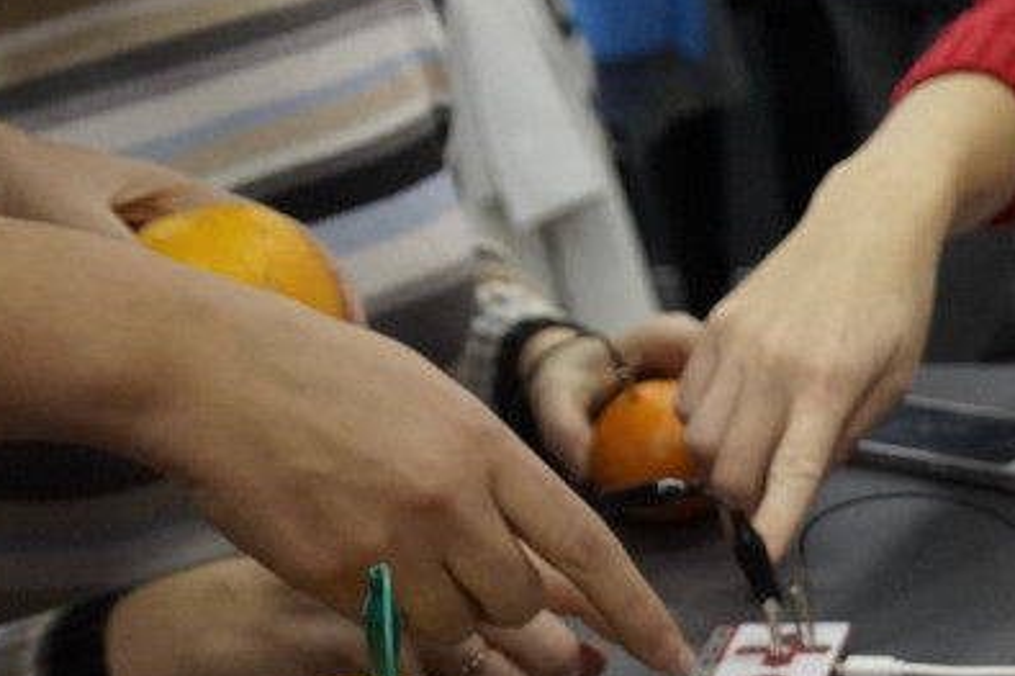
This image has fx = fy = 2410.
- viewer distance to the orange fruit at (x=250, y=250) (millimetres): 781
